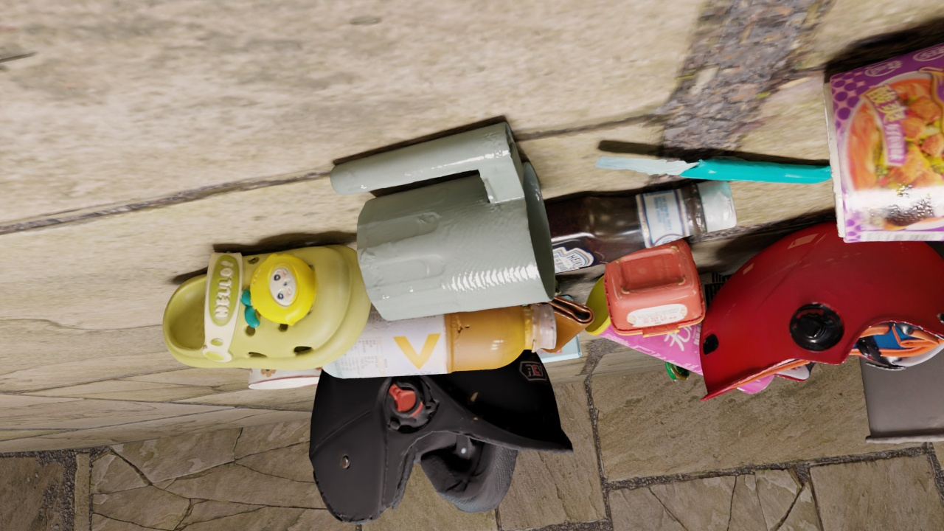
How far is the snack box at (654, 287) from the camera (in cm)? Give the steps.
Opposite edges: (606, 305), (700, 279)
Real span parallel to the image plane ~ 9.2 cm
Apparent span = sqrt((700 - 606)**2 + (305 - 279)**2) = 98 px
Focal length ~ 680 px
Distance from the camera = focal length * real span / apparent span = 680 * 9.2 / 98 = 63.8 cm
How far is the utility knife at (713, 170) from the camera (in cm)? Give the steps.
Opposite edges: (597, 161), (830, 176)
Real span parallel to the image plane ~ 15.2 cm
Apparent span = sqrt((830 - 597)**2 + (176 - 161)**2) = 233 px
Distance from the camera = focal length * real span / apparent span = 680 * 15.2 / 233 = 44.4 cm
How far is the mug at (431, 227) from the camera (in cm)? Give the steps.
Opposite edges: (357, 252), (545, 207)
Real span parallel to the image plane ~ 11.4 cm
Apparent span = sqrt((545 - 357)**2 + (252 - 207)**2) = 193 px
Distance from the camera = focal length * real span / apparent span = 680 * 11.4 / 193 = 40.2 cm
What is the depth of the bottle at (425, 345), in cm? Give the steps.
Opposite edges: (336, 360), (554, 348)
Real span parallel to the image plane ~ 17.8 cm
Apparent span = sqrt((554 - 336)**2 + (360 - 348)**2) = 218 px
Distance from the camera = focal length * real span / apparent span = 680 * 17.8 / 218 = 55.5 cm
